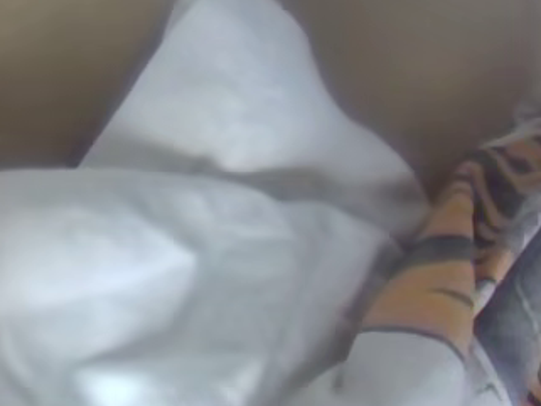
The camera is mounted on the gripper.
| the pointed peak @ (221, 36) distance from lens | 154 mm |
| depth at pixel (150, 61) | 145 mm |
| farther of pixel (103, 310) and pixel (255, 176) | pixel (255, 176) |
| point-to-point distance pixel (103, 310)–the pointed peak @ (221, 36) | 82 mm |
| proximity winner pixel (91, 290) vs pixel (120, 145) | pixel (91, 290) |
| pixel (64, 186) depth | 109 mm |
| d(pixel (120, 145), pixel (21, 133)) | 24 mm |
